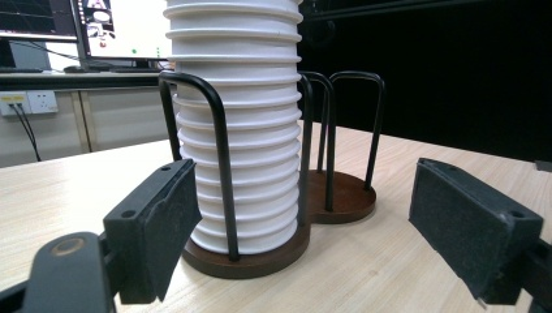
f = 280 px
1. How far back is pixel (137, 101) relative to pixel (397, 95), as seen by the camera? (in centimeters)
~24.9 cm
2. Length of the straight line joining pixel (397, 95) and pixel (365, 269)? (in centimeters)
~107.8 cm
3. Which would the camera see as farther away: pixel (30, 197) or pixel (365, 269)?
pixel (30, 197)
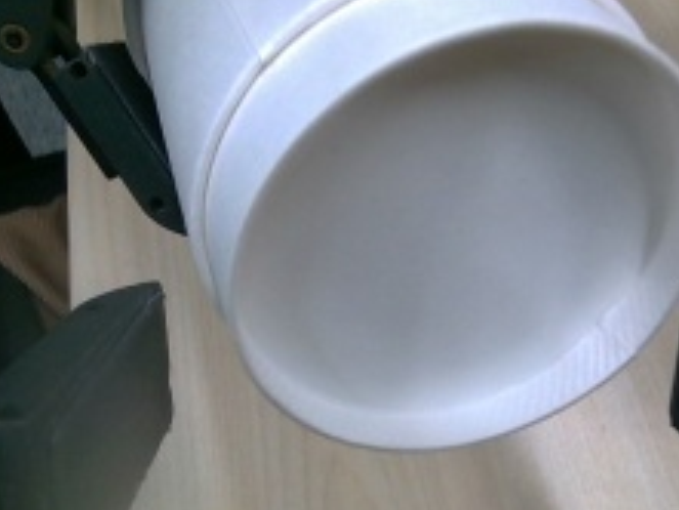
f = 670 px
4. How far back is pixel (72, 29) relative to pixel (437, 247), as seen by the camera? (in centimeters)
~3.5 cm
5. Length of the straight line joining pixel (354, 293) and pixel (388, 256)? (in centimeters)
~0.7 cm
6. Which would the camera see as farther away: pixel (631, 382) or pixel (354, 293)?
pixel (631, 382)
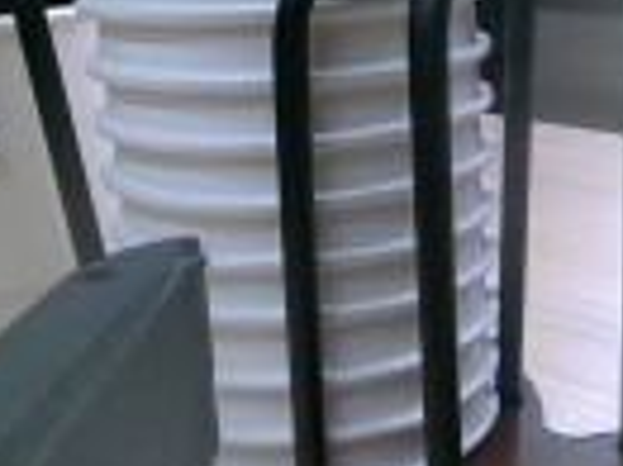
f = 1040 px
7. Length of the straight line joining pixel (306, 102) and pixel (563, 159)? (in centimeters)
~37.2 cm
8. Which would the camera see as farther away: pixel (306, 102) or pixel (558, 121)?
pixel (558, 121)
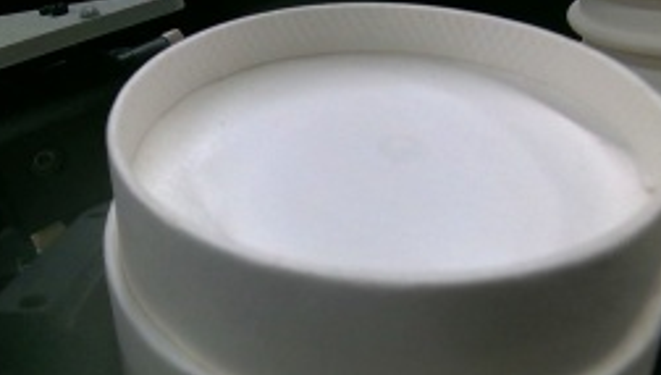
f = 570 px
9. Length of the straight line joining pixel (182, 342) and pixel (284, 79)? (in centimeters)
~4.7 cm
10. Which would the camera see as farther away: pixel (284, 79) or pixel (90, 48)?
pixel (90, 48)
